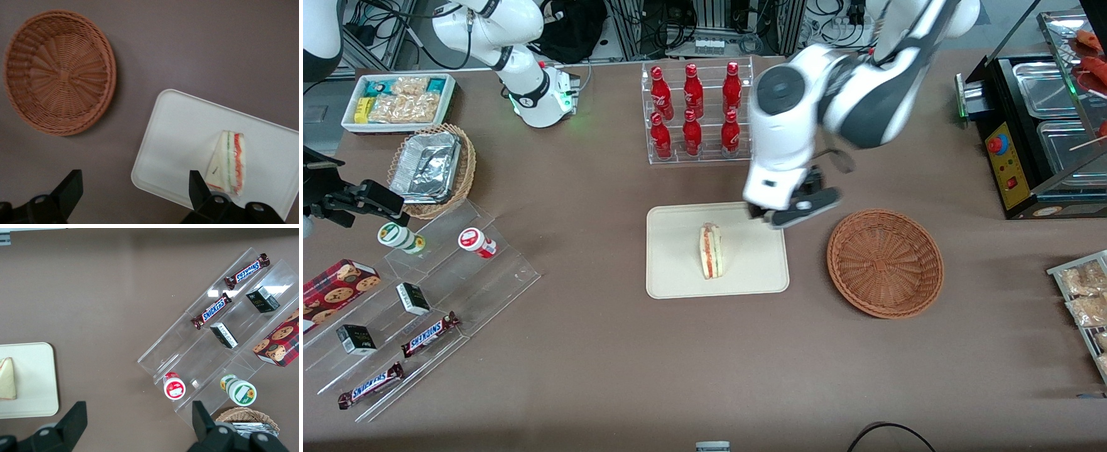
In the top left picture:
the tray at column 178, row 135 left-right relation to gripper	Right
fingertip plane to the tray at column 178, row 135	280 mm
